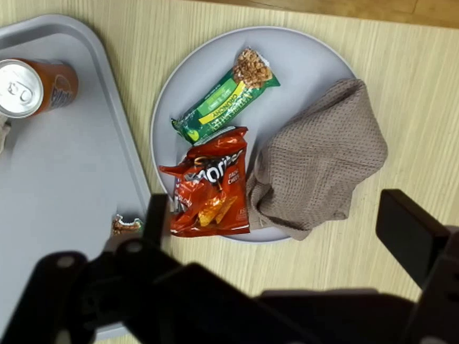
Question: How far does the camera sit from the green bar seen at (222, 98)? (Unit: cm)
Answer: 43.9 centimetres.

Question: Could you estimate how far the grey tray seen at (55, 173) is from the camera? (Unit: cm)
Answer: 48.6 centimetres.

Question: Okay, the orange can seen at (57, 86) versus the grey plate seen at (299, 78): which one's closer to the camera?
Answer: The orange can.

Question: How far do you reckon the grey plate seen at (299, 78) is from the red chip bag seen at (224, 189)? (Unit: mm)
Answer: 160 millimetres.

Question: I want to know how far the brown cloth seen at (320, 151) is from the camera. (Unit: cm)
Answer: 42.6 centimetres.

